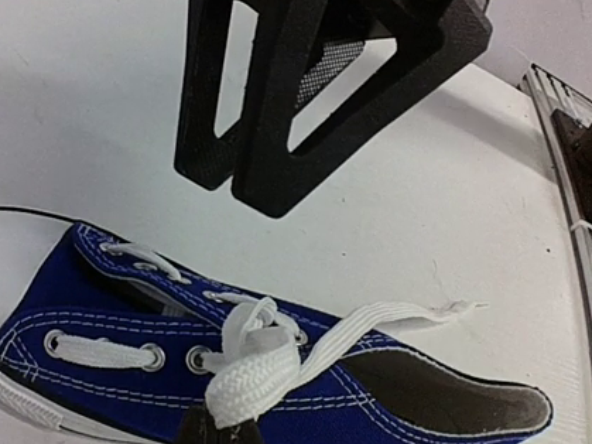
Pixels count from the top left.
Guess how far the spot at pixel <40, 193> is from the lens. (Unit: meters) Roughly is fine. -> 0.23m.
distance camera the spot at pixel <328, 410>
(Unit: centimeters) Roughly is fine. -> 15cm.
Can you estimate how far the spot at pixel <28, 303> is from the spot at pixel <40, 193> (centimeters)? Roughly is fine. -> 10cm.
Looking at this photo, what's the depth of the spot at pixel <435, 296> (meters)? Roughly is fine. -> 0.29m.
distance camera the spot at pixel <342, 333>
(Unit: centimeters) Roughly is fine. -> 16cm.
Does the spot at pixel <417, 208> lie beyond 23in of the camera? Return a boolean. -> False
